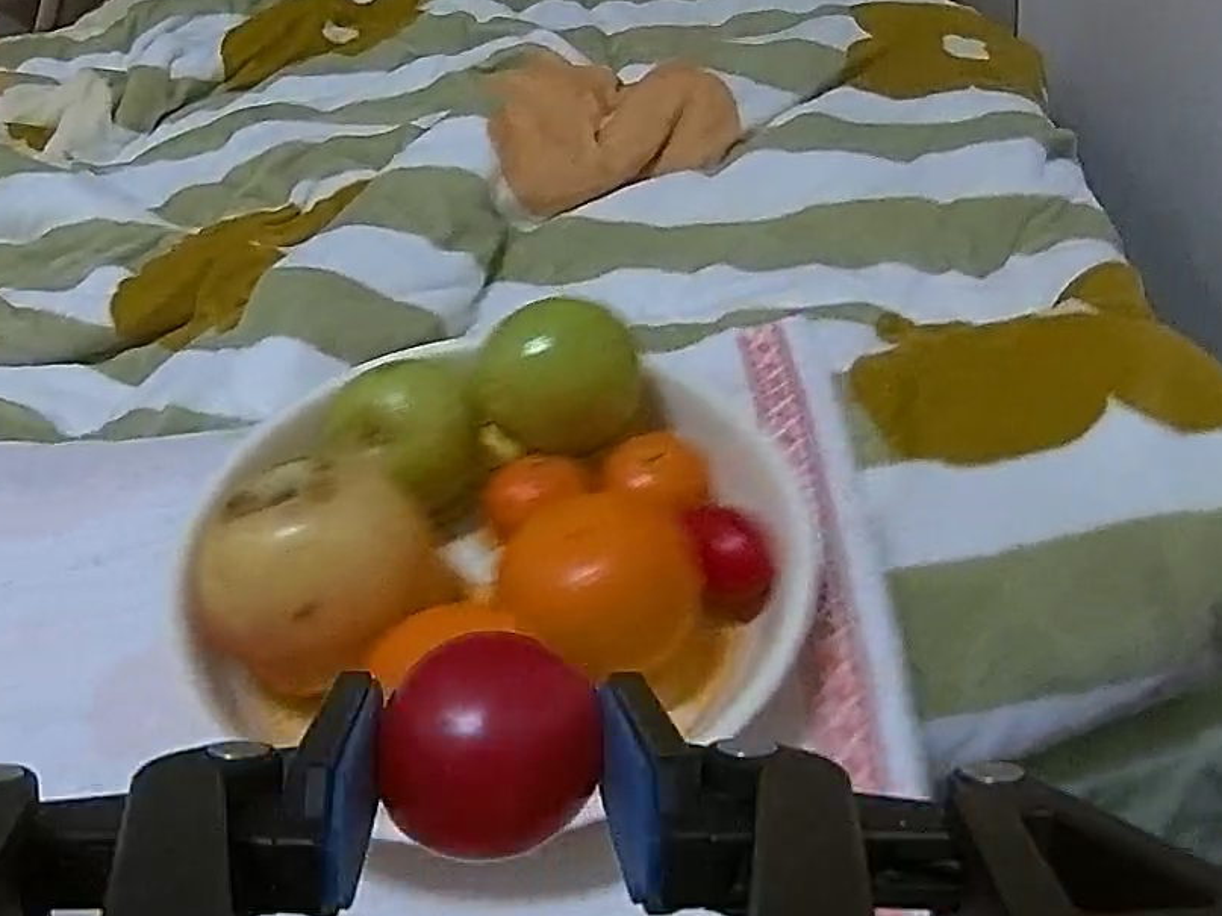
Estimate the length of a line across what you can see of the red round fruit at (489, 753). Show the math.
True size ≈ 2.8 cm
Edges: (489, 633), (489, 859)
Size in the image = 859 - 633 = 226 px
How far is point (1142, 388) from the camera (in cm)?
50.4
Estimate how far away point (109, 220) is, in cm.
92.6
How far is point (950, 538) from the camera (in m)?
0.509
